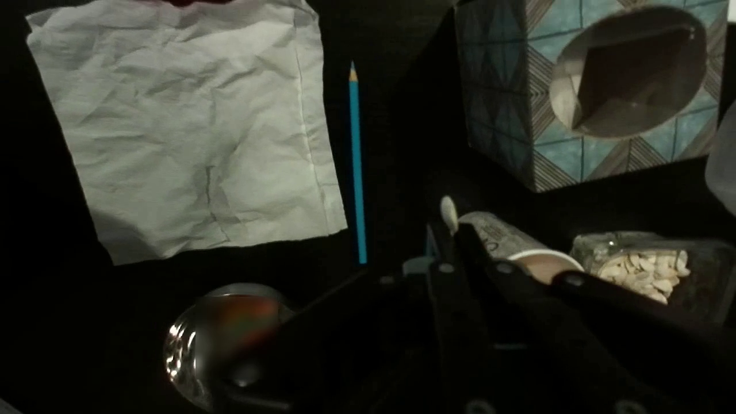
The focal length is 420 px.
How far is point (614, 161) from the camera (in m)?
0.243
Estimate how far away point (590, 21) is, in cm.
21.4
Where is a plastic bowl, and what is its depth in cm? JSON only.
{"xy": [709, 270], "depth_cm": 37.8}
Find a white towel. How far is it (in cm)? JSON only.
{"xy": [183, 133], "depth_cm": 33.3}
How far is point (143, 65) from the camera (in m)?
0.314
